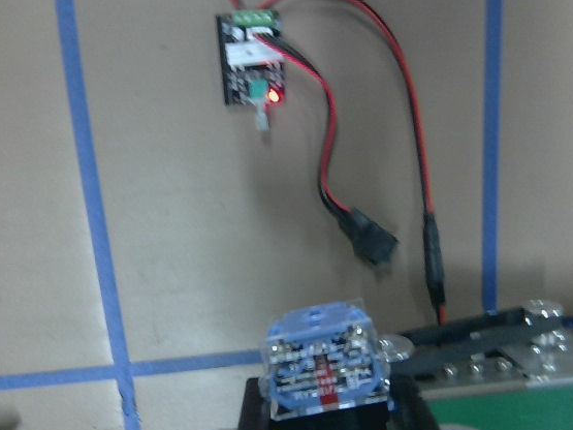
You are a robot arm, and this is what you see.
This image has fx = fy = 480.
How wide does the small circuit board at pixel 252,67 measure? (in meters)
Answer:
0.034 meters
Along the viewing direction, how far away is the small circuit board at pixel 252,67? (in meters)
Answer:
0.266 meters
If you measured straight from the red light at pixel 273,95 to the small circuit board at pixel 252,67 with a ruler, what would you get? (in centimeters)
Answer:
1.9 centimeters
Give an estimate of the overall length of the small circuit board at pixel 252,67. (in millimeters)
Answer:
49 millimeters
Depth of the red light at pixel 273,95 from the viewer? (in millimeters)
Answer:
273 millimeters
